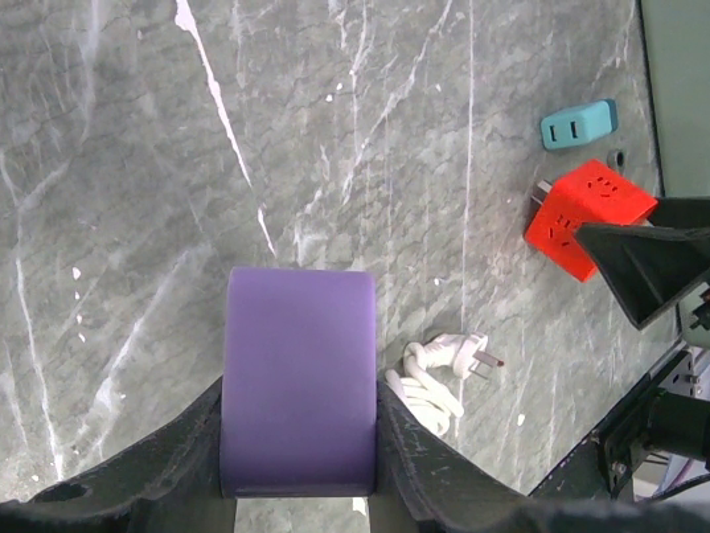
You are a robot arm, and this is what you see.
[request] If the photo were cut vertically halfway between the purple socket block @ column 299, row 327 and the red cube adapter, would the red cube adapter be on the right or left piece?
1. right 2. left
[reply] 1
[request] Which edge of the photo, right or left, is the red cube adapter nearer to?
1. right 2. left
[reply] 1
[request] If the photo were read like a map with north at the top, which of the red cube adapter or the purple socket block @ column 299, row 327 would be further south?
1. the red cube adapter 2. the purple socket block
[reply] 2
